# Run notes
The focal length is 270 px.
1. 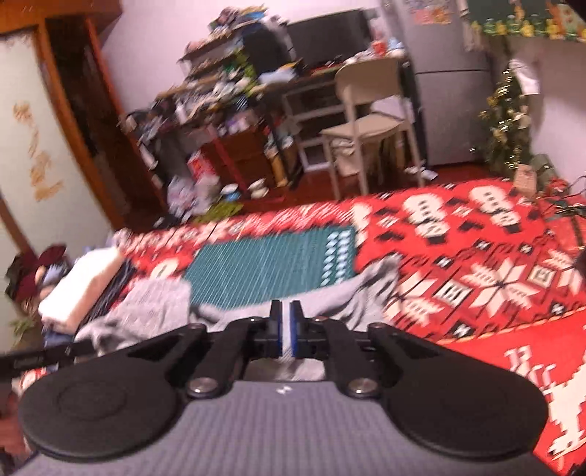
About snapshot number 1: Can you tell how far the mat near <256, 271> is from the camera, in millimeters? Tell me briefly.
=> Estimated at 413 millimetres.
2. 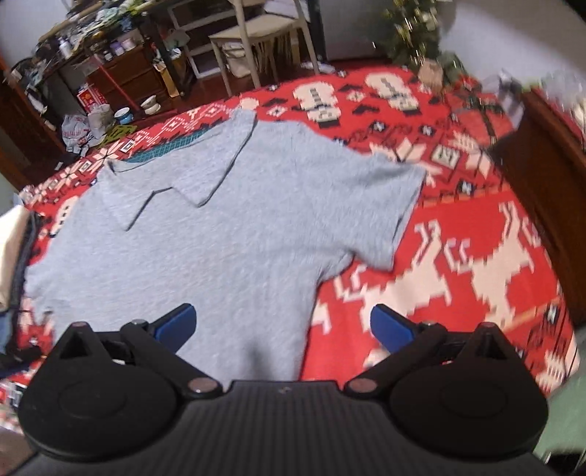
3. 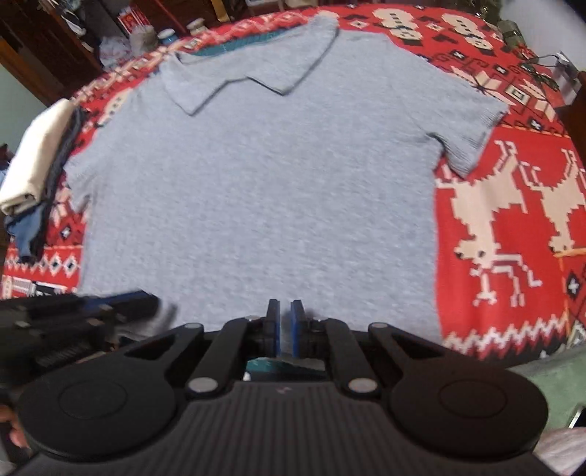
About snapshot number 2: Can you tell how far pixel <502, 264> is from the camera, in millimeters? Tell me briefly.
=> I'd estimate 200 millimetres.
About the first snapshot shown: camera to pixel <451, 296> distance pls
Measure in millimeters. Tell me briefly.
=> Roughly 255 millimetres.
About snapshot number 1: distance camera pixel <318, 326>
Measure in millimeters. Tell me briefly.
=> The camera is 95 millimetres from pixel <318, 326>.
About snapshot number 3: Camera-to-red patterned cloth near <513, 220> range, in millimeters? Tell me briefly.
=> About 173 millimetres from the camera.
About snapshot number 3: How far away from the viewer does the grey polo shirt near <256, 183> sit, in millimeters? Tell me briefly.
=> I'd estimate 236 millimetres.
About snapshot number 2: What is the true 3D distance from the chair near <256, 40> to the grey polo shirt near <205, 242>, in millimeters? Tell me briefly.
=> ~1037 millimetres
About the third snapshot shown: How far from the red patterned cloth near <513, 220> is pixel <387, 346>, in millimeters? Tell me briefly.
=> Estimated: 205 millimetres.
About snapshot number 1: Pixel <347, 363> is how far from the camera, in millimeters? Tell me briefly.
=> Roughly 65 millimetres.
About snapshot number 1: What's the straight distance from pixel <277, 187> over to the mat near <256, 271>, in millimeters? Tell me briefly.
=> Close to 1651 millimetres.
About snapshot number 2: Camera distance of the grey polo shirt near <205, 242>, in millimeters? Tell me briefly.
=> I'd estimate 278 millimetres.
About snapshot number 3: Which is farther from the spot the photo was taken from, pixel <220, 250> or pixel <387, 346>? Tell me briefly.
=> Pixel <220, 250> sits farther back.
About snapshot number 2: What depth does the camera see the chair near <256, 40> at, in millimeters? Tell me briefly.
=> 903 millimetres, roughly.
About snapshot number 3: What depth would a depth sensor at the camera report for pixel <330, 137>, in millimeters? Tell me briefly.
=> Roughly 235 millimetres from the viewpoint.
